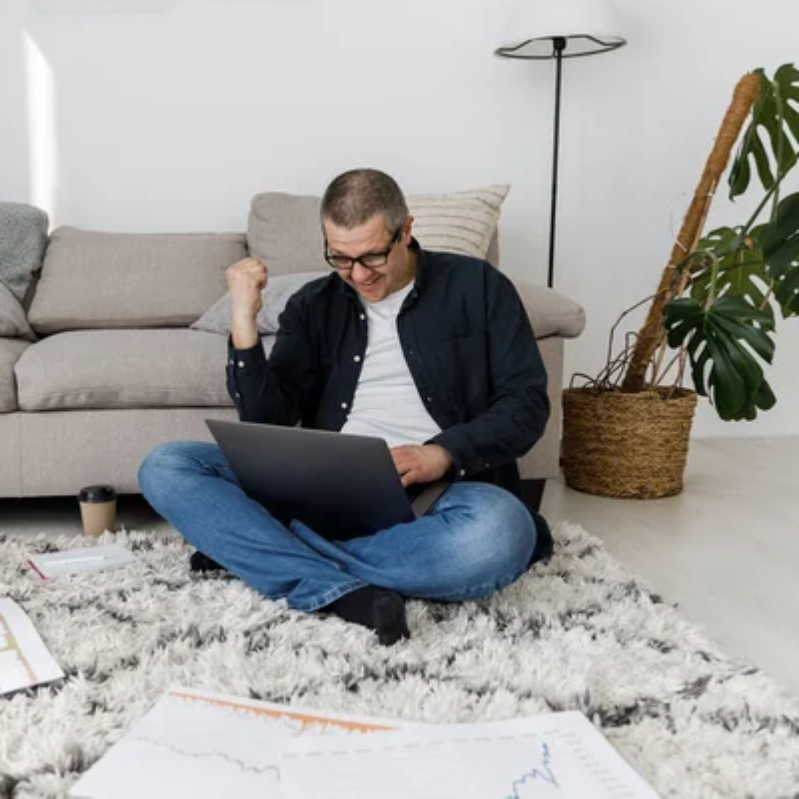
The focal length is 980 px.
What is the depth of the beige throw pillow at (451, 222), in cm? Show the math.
Edges: (406, 201), (503, 201)
Actual size ≈ 27.3 cm
Size in the image = 503 − 406 = 97 px
Depth = focal length × actual size ÷ size in the image = 980 × 27.3 ÷ 97 = 275.8 cm
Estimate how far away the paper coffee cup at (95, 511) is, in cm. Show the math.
Edges: (96, 484), (96, 537)
Actual size ≈ 12.0 cm
Size in the image = 537 − 484 = 53 px
Depth = focal length × actual size ÷ size in the image = 980 × 12.0 ÷ 53 = 221.9 cm
